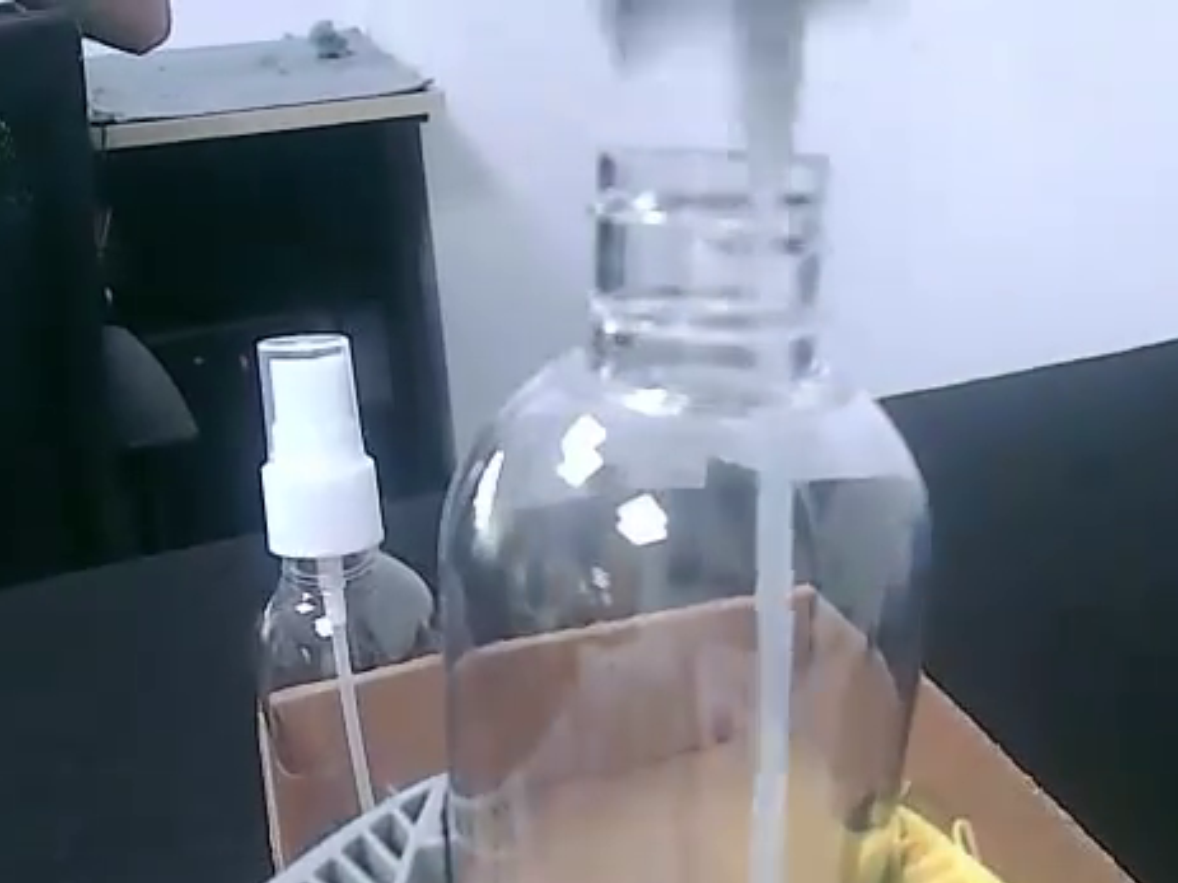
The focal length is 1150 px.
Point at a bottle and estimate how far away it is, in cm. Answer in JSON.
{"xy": [685, 533], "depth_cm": 8.7}
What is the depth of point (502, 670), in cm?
9.6
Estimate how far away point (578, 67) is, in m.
1.515
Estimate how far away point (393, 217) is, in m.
1.610
